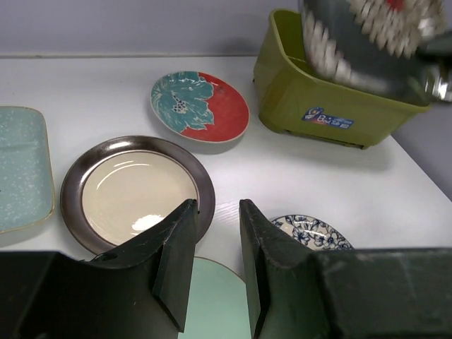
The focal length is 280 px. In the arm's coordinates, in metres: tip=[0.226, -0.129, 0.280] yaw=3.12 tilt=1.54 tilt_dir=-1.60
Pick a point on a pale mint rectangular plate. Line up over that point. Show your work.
Pale mint rectangular plate: pixel (27, 192)
Going straight down, the gripper lands at: (161, 307)
Gap right in the picture ≈ -0.205 m
Gap up in the picture ≈ 0.134 m
Picture right, in the arm's axes = (cos(yaw), sin(yaw)) = (cos(3.12), sin(3.12)) = (-1.000, 0.022)
Picture up, in the arm's axes = (-sin(yaw), cos(yaw)) = (-0.022, -1.000)
Move = gap right × picture right + gap up × picture up = -0.205 × (-1.000, 0.022) + 0.134 × (-0.022, -1.000) = (0.202, -0.139) m
Goal = tip + move = (0.226, -0.129) + (0.202, -0.139) = (0.428, -0.268) m
Distance to move = √(0.202² + (-0.139)²) = 0.245 m
Lined up to begin with (within 0.02 m)? 0.245 ≥ 0.02, so no
